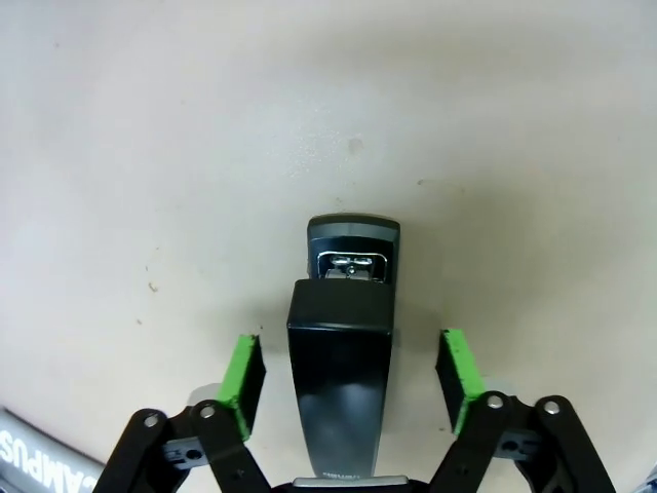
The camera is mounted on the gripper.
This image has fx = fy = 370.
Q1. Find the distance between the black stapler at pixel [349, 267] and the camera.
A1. roughly 13.0 cm

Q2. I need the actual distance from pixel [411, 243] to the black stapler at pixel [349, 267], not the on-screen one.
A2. roughly 2.5 cm

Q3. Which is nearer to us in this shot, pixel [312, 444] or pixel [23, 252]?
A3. pixel [312, 444]

